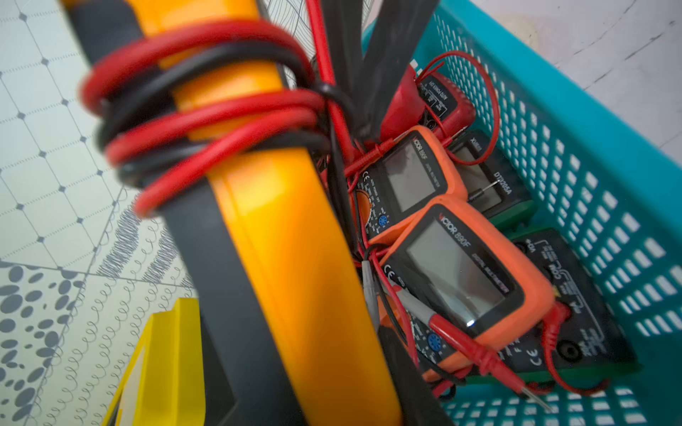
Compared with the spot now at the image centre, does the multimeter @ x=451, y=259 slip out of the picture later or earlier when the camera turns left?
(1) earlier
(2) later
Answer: (1) earlier
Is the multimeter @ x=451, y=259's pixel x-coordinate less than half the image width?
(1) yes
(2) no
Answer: (2) no
